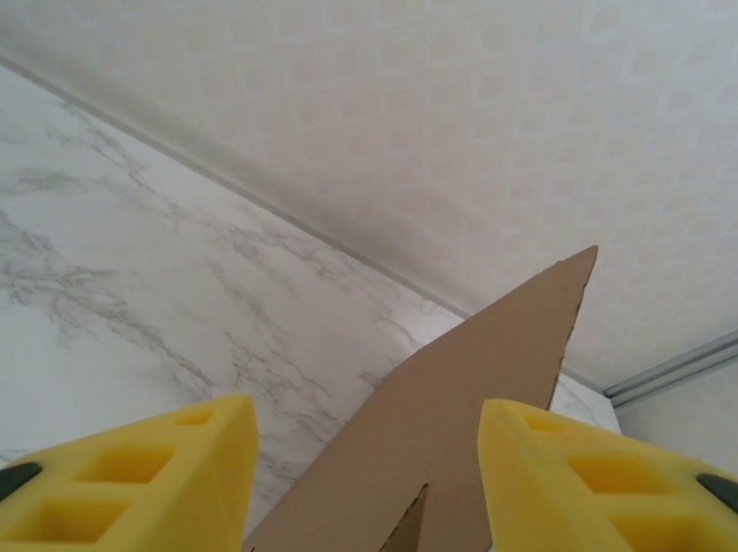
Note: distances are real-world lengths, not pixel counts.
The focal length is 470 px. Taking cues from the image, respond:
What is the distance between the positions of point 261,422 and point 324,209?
0.29 metres

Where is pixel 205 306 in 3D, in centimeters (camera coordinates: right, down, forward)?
(-15.2, 2.8, 43.6)

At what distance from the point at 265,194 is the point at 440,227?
8.89 inches

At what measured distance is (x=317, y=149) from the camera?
1.755 ft

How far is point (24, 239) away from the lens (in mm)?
366

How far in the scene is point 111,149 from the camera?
0.47 metres

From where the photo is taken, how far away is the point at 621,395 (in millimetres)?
878

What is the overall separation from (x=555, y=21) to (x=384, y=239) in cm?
31.7

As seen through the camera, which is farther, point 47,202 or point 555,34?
point 555,34

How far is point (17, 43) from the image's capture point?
0.46 meters

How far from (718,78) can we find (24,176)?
0.65 metres

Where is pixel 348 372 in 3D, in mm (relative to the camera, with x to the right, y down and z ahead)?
(-22, 102, 501)

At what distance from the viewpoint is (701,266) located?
2.144 feet

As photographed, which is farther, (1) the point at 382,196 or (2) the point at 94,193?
(1) the point at 382,196

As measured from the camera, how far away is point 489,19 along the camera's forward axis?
0.42 m

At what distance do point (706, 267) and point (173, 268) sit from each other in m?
0.69

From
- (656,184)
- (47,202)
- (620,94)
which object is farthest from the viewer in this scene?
(656,184)

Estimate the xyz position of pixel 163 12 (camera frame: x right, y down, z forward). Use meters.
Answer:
(-0.192, -0.246, 0.433)

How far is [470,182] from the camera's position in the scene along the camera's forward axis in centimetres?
55.9

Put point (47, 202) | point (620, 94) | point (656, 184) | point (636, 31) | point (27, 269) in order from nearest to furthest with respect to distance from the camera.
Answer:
point (27, 269), point (47, 202), point (636, 31), point (620, 94), point (656, 184)

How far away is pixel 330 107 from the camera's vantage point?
49.6 centimetres

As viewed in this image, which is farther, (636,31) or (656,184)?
(656,184)

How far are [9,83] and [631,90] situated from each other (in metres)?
0.60
